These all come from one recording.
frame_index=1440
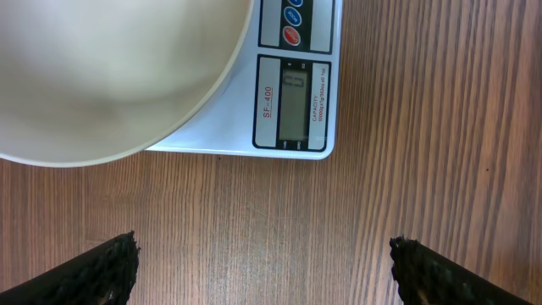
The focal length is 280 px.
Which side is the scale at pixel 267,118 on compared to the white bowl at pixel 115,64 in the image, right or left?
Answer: Right
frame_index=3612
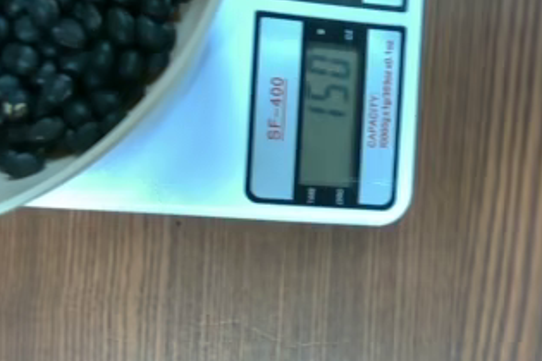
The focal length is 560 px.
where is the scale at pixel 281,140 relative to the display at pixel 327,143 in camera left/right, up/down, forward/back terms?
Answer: Left by 0.017 metres, up by 0.001 metres, back by 0.003 metres
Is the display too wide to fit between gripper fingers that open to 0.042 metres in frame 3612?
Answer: No
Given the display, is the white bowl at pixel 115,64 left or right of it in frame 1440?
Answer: Left
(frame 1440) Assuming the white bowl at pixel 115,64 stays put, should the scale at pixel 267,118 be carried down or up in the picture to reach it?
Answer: Up
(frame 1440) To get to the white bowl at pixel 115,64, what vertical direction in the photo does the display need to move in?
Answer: Up
